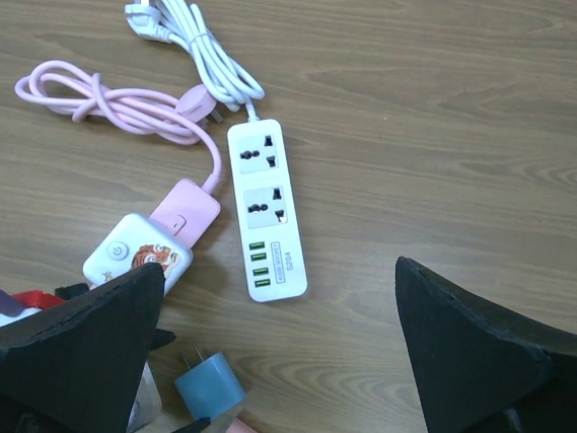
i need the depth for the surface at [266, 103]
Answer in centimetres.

39.5

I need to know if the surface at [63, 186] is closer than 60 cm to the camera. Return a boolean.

True

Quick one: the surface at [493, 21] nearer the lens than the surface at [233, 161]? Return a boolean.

False

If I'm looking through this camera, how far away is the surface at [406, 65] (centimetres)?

39.8

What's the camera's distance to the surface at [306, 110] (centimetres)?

39.2

